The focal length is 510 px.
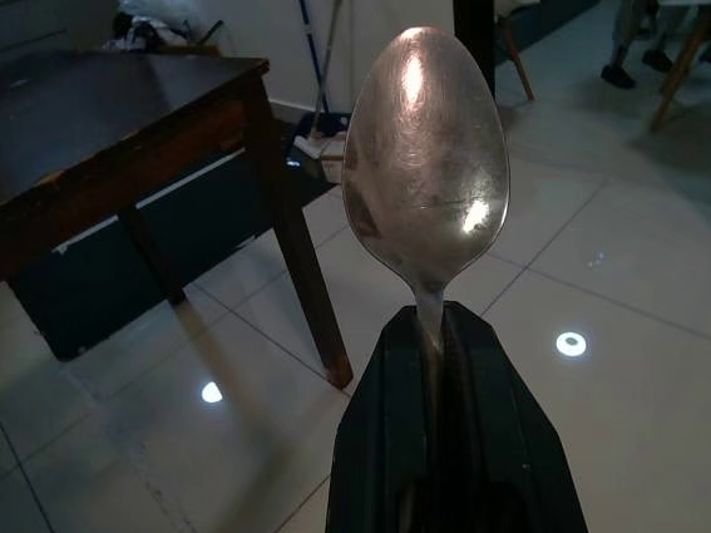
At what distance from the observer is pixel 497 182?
0.114m

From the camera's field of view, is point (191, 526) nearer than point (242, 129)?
No

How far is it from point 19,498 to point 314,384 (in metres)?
0.612

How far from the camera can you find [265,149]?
0.711 metres

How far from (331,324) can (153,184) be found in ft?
1.418

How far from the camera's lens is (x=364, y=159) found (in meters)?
0.118

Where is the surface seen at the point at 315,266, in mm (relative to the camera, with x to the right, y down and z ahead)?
(-66, -1, 854)

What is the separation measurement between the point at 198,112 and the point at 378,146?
0.557m

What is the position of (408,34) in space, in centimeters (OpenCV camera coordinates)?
(1.3, -5.7, 12.3)

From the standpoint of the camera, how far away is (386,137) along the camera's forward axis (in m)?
0.116

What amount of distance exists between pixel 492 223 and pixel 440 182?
15 millimetres

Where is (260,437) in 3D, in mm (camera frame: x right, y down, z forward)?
(-186, 333, 1012)

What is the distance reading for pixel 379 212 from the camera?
0.115m

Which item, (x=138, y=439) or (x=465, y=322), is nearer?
(x=465, y=322)

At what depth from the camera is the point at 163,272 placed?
52.76 inches

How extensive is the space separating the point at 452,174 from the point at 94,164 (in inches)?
20.37

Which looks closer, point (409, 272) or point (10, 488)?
point (409, 272)

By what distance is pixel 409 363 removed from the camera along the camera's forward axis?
0.082 m

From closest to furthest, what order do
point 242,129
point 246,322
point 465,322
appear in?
point 465,322
point 242,129
point 246,322

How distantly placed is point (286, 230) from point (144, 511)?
23.22 inches

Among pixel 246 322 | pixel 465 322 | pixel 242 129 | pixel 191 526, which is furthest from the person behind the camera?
pixel 246 322

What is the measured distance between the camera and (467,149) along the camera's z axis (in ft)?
0.371

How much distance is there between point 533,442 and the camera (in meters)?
0.070
